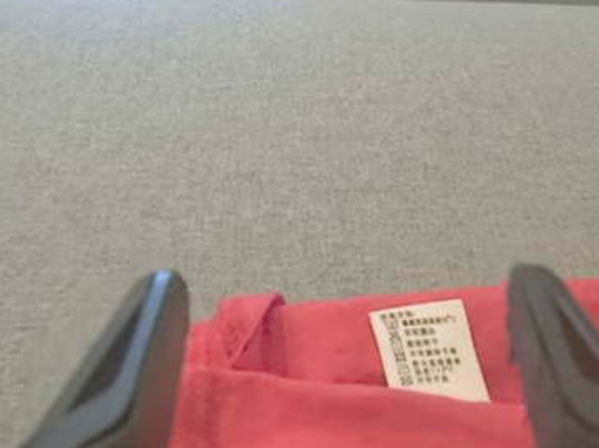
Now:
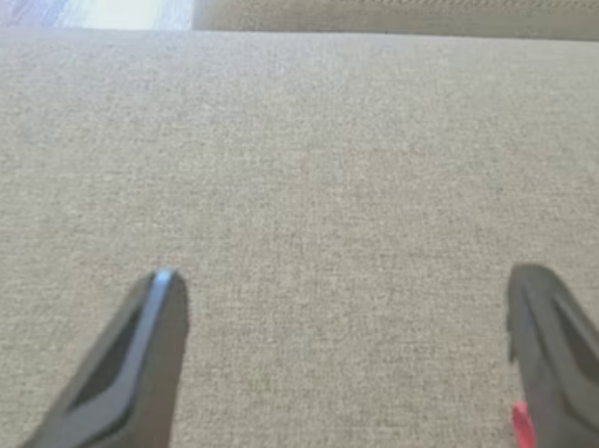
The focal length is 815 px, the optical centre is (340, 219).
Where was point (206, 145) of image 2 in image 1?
[172, 95]
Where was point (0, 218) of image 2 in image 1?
out of view
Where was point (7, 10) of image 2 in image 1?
out of view
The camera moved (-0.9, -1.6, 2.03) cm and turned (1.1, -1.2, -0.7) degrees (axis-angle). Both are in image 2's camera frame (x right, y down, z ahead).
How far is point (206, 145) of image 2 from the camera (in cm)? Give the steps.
Same point in image 1: (172, 95)
Lens distortion: small
Without the rotation = (172, 95) rotated by (-1.1, 1.2, 0.7) degrees = (192, 110)
Parallax in y = 110 - 145 = -35 px
Pixels from centre = 110 - 219 = -109 px
Depth = (focal length * move down - pixels from centre * move ahead) / parallax = (815 * (-1.6) - (-109) * 2.03) / (-35) = (-1304 - (-221.27)) / (-35) = -1082.73 / (-35) = 30.9 cm
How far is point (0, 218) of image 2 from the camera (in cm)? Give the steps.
Same point in image 1: out of view, so can't triangulate
Depth: about 27.8 cm
